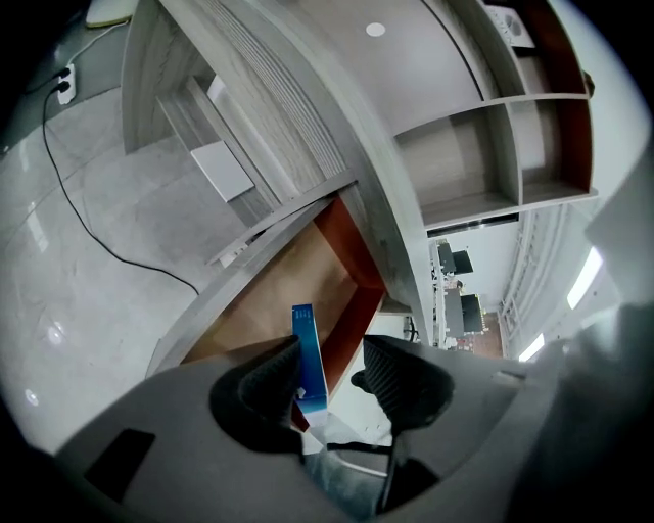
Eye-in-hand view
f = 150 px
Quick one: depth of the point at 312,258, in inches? 8.7 in.
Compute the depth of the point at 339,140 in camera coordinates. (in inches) 2.6 in.
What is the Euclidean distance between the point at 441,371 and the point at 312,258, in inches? 7.7 in.
